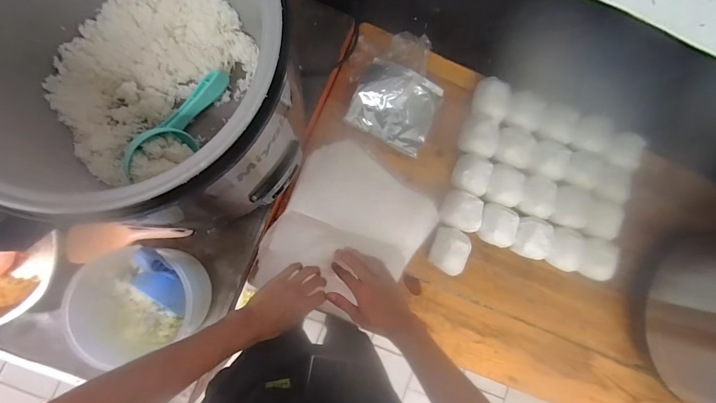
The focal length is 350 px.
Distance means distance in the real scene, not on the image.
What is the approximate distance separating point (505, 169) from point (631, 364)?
1.534ft

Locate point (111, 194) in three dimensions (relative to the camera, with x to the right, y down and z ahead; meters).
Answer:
(-0.216, -0.006, 0.308)

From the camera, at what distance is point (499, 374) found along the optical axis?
694mm

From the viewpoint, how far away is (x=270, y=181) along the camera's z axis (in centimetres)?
51.1

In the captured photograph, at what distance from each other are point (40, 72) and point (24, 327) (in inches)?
16.74

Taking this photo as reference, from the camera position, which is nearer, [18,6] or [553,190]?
[18,6]

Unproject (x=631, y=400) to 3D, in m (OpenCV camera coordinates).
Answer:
(0.551, 0.402, 0.707)

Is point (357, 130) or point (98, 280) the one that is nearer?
point (98, 280)

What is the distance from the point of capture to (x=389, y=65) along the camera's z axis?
699 mm

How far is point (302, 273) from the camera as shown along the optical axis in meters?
0.570

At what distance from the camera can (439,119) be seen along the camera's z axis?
0.753 m

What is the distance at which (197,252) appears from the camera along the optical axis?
621 mm

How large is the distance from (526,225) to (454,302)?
0.209 meters

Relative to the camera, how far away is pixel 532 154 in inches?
28.75

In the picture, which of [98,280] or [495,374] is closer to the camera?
[98,280]

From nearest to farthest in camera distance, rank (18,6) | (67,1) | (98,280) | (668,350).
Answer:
(18,6) → (67,1) → (98,280) → (668,350)

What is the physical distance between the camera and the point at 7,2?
403 millimetres

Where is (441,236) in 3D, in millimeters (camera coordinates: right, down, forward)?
(163, 68, 683)

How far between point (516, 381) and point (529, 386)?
2.8cm

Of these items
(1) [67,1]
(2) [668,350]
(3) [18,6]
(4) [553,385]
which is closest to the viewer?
(3) [18,6]

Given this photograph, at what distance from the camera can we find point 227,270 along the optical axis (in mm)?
617

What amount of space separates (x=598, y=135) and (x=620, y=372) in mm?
483

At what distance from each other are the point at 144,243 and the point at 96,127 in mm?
199
